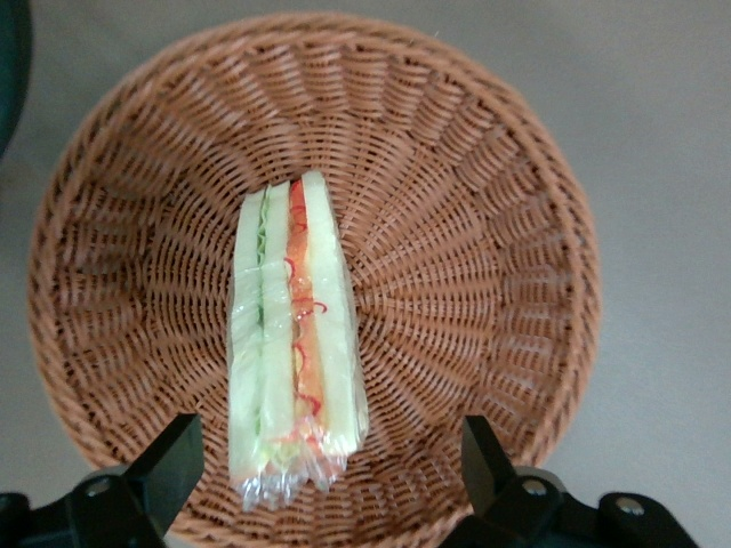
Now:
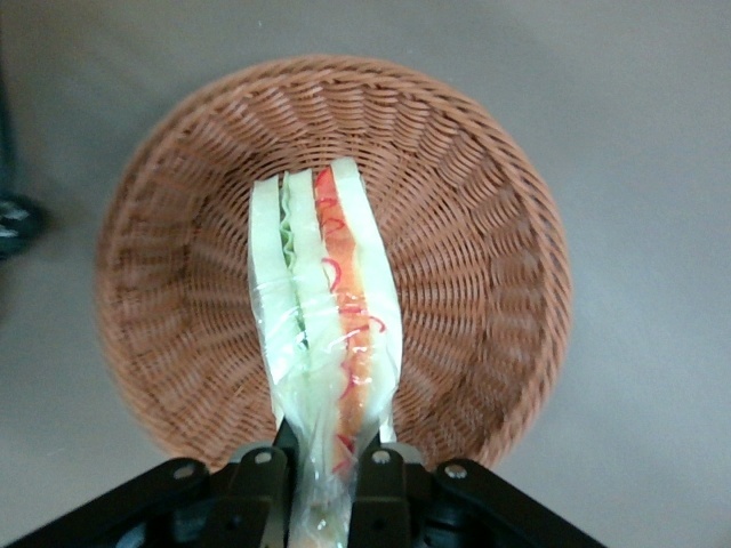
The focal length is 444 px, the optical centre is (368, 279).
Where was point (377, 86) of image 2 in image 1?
[406, 60]
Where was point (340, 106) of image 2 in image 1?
[357, 81]
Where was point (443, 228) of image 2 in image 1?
[457, 236]
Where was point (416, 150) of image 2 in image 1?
[435, 143]
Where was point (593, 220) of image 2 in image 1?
[611, 244]
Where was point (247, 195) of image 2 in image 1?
[232, 176]
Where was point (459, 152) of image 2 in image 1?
[488, 149]
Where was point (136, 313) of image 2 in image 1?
[77, 302]
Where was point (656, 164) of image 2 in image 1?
[680, 191]
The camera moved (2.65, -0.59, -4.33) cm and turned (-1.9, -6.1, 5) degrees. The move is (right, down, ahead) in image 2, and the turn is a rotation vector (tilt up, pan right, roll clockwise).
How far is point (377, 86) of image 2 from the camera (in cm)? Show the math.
In image 1: (406, 60)
Lens distortion: small
Corrected for the turn = (406, 60) rotated by (1.9, 6.1, -5) degrees = (435, 34)
Parallax in x = 435 − 377 = 58 px
Pixels from centre = 435 − 368 = 67 px
Depth = (focal length × move right − pixels from centre × move ahead) / parallax = (444 × 2.65 − 67 × (-4.33)) / 58 = (1176.6 − (-290.11)) / 58 = 1466.71 / 58 = 25.3 cm
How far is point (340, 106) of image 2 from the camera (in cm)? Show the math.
In image 1: (357, 81)
Lens distortion: small
Corrected for the turn = (357, 81) rotated by (1.9, 6.1, -5) degrees = (386, 63)
Parallax in x = 386 − 340 = 46 px
Pixels from centre = 386 − 368 = 18 px
Depth = (focal length × move right − pixels from centre × move ahead) / parallax = (444 × 2.65 − 18 × (-4.33)) / 46 = (1176.6 − (-77.94)) / 46 = 1254.54 / 46 = 27.3 cm
